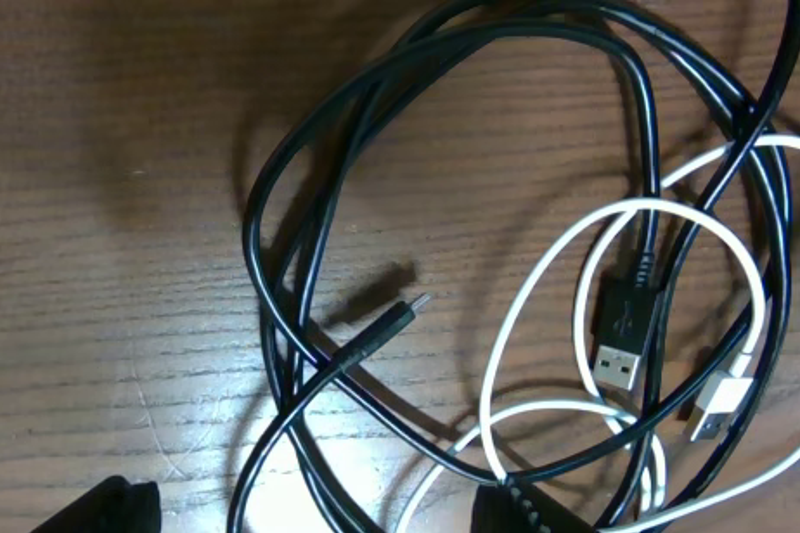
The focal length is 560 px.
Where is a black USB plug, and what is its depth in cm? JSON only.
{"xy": [629, 301], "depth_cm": 17.3}
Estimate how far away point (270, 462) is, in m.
0.177
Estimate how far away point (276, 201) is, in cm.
15.3
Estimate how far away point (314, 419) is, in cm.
17.6
